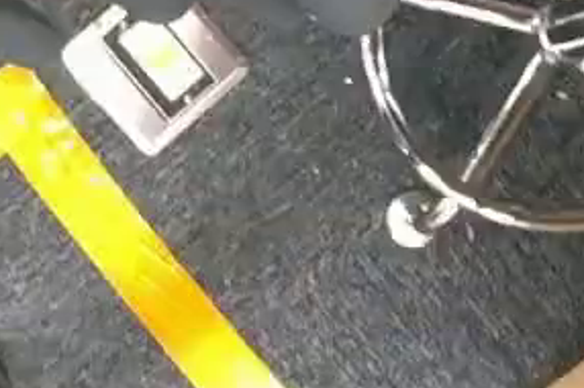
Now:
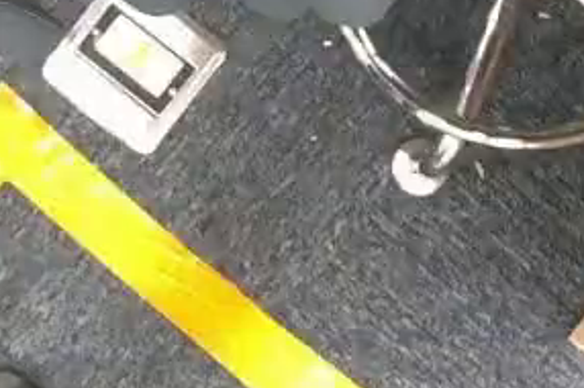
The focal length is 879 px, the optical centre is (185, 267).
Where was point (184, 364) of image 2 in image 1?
[147, 367]
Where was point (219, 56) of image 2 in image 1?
[240, 72]
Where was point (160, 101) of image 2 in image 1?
[173, 105]
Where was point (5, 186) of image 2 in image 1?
[3, 160]
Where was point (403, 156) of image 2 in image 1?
[399, 205]
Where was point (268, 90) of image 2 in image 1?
[281, 116]
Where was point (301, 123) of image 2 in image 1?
[306, 154]
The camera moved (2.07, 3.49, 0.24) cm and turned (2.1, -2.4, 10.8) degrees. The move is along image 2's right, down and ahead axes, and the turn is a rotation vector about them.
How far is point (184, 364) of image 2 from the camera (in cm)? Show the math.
Same point in image 1: (147, 367)
Lens distortion: small
With the camera's turn undone = (147, 367) rotated by (-2.1, 2.4, -10.8) degrees = (206, 401)
Disparity in y = 401 - 364 = 37 px
Pixels from centre = 401 - 267 = 134 px
Depth = (focal length * move down - pixels from centre * move ahead) / disparity = (879 * 3.49 - 134 * 0.24) / 37 = (3067.71 - 32.16) / 37 = 3035.55 / 37 = 82.0 cm
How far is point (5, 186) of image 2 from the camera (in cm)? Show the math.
Same point in image 1: (3, 160)
Lens distortion: small
With the camera's turn undone = (3, 160) rotated by (-2.1, 2.4, -10.8) degrees = (28, 225)
Disparity in y = 225 - 186 = 39 px
Pixels from centre = 225 - 267 = -42 px
Depth = (focal length * move down - pixels from centre * move ahead) / disparity = (879 * 3.49 - (-42) * 0.24) / 39 = (3067.71 - (-10.08)) / 39 = 3077.79 / 39 = 78.9 cm
